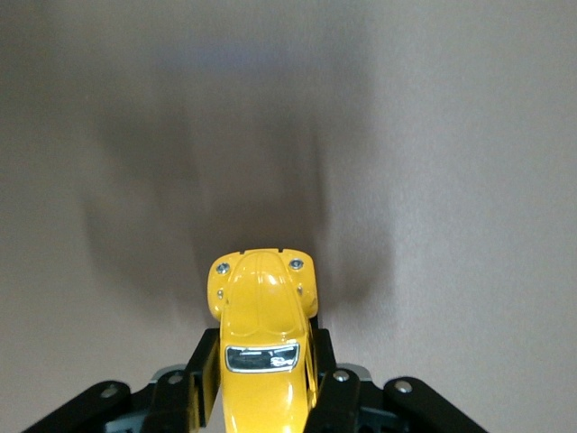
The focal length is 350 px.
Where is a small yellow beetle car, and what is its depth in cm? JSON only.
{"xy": [263, 301], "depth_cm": 13.5}
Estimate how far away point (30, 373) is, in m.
0.17
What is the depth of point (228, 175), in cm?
15.2
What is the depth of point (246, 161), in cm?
15.0
